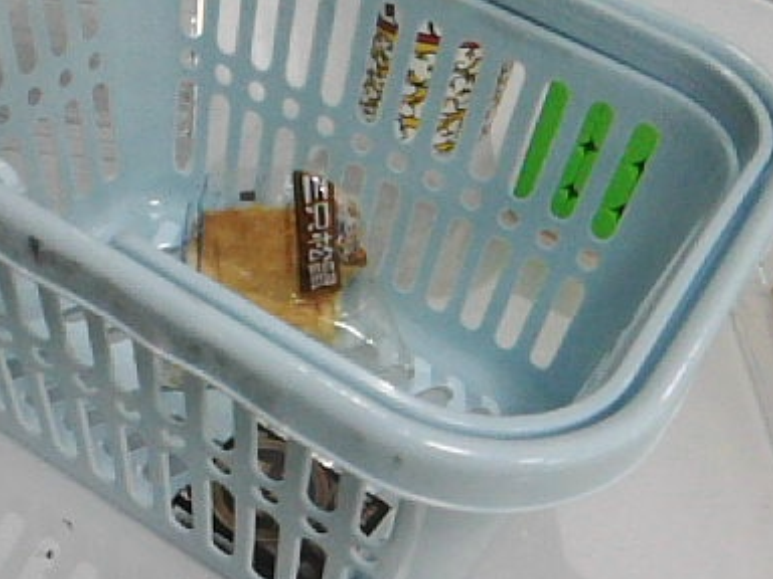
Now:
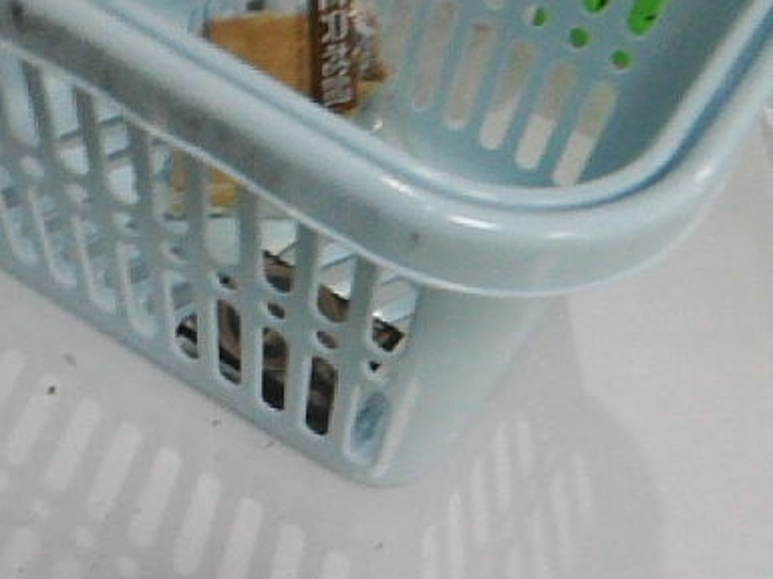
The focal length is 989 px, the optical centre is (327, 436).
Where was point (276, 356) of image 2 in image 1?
[268, 529]
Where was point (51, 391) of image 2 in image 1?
[49, 554]
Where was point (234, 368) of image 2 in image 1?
[227, 539]
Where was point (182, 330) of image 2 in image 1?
[177, 501]
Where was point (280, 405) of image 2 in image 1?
[271, 576]
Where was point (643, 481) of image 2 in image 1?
out of view
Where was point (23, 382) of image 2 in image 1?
[21, 547]
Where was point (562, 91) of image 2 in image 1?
[540, 277]
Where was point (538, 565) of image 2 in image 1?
out of view
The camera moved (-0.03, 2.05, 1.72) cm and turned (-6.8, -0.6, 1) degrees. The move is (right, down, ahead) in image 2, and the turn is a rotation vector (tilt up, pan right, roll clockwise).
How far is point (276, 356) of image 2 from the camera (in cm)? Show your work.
In image 1: (268, 529)
Lens distortion: small
Corrected for the turn = (268, 529) rotated by (6.8, 0.6, -1) degrees = (279, 412)
Shift in y = 412 - 356 = 56 px
Pixels from centre = 412 - 436 = -24 px
Depth = (focal length × move down - pixels from centre × move ahead) / shift = (989 × 2.05 - (-24) × 1.72) / 56 = (2027.45 - (-41.28)) / 56 = 2068.73 / 56 = 36.9 cm
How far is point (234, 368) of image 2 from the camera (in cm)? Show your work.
In image 1: (227, 539)
Lens distortion: small
Corrected for the turn = (227, 539) rotated by (6.8, 0.6, -1) degrees = (239, 423)
Shift in y = 423 - 368 = 55 px
Pixels from centre = 423 - 436 = -13 px
Depth = (focal length × move down - pixels from centre × move ahead) / shift = (989 × 2.05 - (-13) × 1.72) / 55 = (2027.45 - (-22.36)) / 55 = 2049.81 / 55 = 37.3 cm
